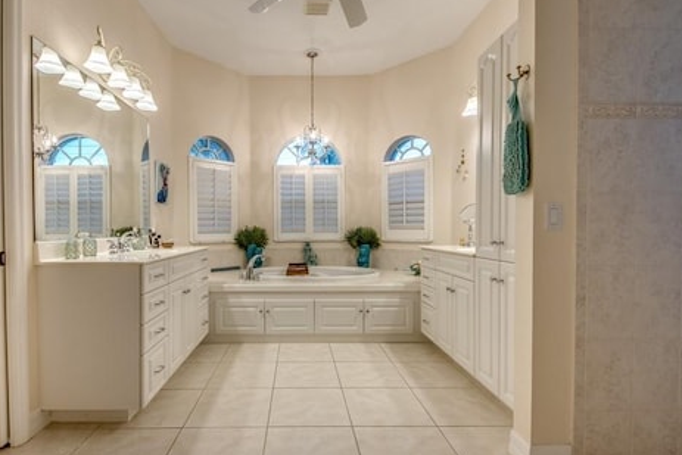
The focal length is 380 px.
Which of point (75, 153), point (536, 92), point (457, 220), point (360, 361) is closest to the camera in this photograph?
point (536, 92)

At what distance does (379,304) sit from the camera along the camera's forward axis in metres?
3.59

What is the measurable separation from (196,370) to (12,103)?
6.78 ft

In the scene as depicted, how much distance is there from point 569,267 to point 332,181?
324 cm

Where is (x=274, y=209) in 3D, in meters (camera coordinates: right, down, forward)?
(-0.85, -0.22, 4.62)

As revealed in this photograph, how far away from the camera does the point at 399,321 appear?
3611 mm

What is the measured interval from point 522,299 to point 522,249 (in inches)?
9.1

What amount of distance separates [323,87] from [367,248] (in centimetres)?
205

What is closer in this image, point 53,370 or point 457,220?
point 53,370

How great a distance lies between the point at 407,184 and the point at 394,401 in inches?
106

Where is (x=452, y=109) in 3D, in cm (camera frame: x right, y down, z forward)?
(114, -123, 410)

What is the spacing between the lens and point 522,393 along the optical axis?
1.82 m

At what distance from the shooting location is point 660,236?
1804 millimetres

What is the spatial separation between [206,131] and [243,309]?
2.09m

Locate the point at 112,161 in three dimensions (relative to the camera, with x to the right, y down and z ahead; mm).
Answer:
(-1675, -484, 2602)

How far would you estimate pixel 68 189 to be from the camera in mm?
2109

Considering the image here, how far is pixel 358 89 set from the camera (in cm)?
473

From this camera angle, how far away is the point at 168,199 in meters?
3.74

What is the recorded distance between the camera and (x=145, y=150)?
315 cm

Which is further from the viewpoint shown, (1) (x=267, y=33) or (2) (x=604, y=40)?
(1) (x=267, y=33)

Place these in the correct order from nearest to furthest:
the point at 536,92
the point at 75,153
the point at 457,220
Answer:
the point at 536,92, the point at 75,153, the point at 457,220

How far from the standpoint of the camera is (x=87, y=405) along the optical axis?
6.13 ft

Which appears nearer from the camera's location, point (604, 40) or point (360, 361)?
point (604, 40)
